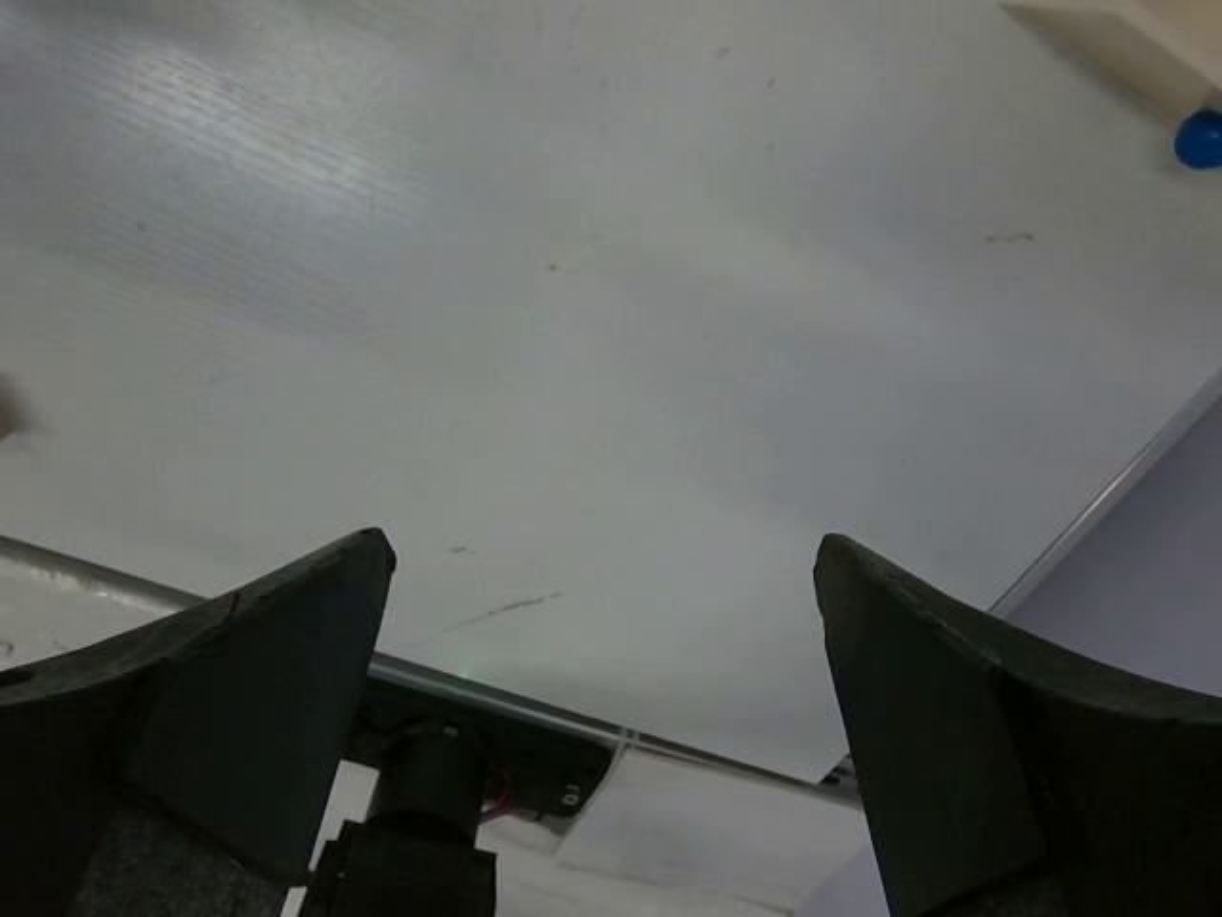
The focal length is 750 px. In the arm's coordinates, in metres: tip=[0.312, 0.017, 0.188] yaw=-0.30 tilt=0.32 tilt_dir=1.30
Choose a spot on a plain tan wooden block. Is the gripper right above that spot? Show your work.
Plain tan wooden block: pixel (1159, 46)
Spot straight below the gripper: (622, 263)
Gap right in the image ~ 0.142 m
Gap up in the image ~ 0.082 m
Image right, in the arm's axes = (cos(yaw), sin(yaw)) = (cos(-0.30), sin(-0.30)) = (0.955, -0.296)
Image up, in the arm's axes = (-sin(yaw), cos(yaw)) = (0.296, 0.955)
Move = gap right * image right + gap up * image up = 0.142 * (0.955, -0.296) + 0.082 * (0.296, 0.955) = (0.160, 0.036) m
New position = tip + move = (0.312, 0.017) + (0.160, 0.036) = (0.472, 0.053) m
Distance to move = sqrt(0.160**2 + 0.036**2) = 0.164 m
Lined up (within 0.02 m)? 0.164 >= 0.02, so no
